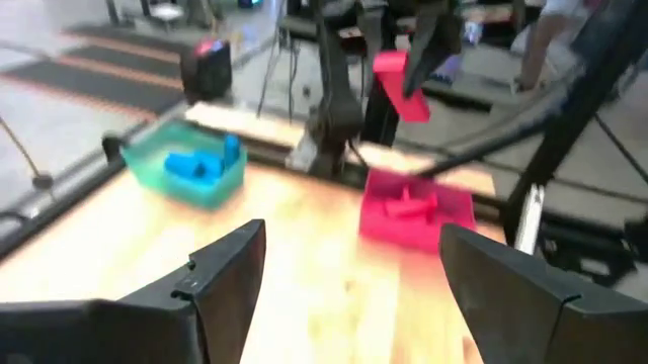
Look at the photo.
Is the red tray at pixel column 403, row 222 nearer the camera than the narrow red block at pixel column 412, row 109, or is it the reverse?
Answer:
That's the narrow red block.
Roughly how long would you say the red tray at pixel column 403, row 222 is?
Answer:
19.0 cm.
